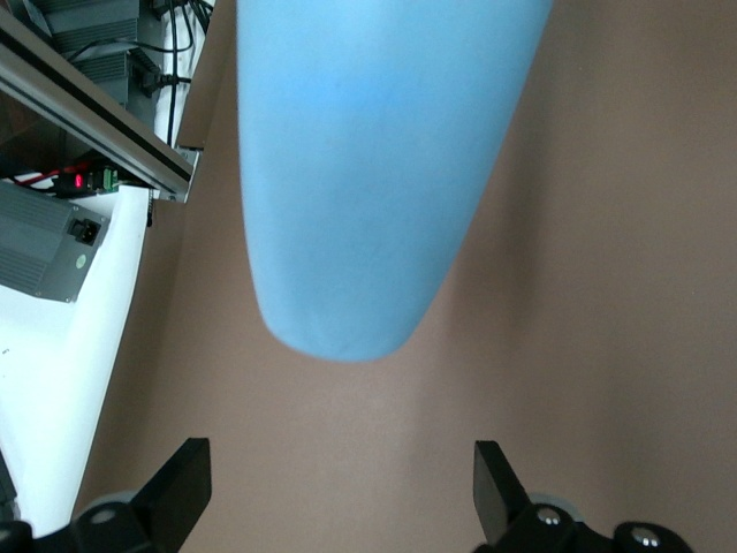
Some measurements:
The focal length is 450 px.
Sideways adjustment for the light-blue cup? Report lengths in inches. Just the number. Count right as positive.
0.5

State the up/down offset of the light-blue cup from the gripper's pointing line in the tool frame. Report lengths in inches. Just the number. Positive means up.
4.4

